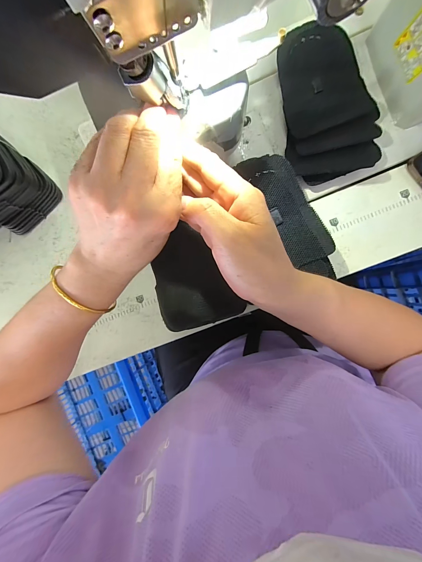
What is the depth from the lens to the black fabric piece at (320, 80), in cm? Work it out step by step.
Edges: (298, 26), (338, 126)
Physical size across the view ≈ 13.6 cm
Size in the image = √((338 - 298)² + (126 - 26)²) = 108 px
Focal length ≈ 260 px
Depth = focal length · physical size / size in the image = 260 · 13.6 / 108 = 32.7 cm
